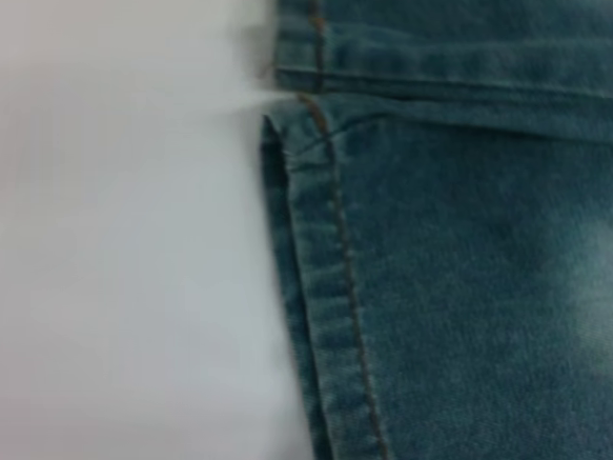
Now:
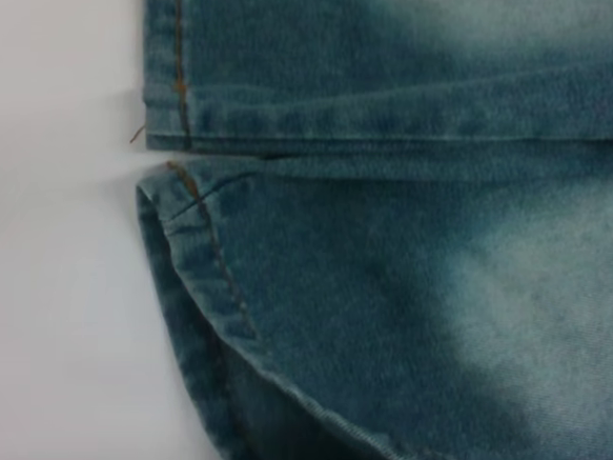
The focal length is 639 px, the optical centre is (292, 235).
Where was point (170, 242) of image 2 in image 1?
[290, 178]
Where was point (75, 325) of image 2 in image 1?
[186, 258]
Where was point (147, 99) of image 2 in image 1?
[282, 31]
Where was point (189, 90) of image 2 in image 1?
[327, 24]
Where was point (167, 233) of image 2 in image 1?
[289, 168]
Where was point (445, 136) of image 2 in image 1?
[600, 92]
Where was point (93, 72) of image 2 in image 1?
[223, 1]
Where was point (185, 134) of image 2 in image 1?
[317, 70]
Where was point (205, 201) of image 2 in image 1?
[332, 139]
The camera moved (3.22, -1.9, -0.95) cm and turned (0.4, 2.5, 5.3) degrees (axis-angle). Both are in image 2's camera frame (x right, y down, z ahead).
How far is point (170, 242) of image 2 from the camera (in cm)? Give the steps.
Match in image 1: (290, 178)
Lens distortion: small
Without the rotation = (290, 178) rotated by (-0.4, -2.5, -5.3) degrees = (257, 184)
Parallax in x = 257 - 170 = 87 px
Pixels from centre = 257 - 292 = -35 px
Depth = (focal length * move right - pixels from centre * move ahead) / parallax = (639 * 3.22 - (-35) * (-0.95)) / 87 = (2057.58 - 33.25) / 87 = 2024.33 / 87 = 23.3 cm
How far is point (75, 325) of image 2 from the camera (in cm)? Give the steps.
Match in image 1: (186, 258)
Lens distortion: small
Without the rotation = (186, 258) rotated by (-0.4, -2.5, -5.3) degrees = (160, 274)
Parallax in x = 160 - 75 = 85 px
Pixels from centre = 160 - 292 = -132 px
Depth = (focal length * move right - pixels from centre * move ahead) / parallax = (639 * 3.22 - (-132) * (-0.95)) / 85 = (2057.58 - 125.4) / 85 = 1932.18 / 85 = 22.7 cm
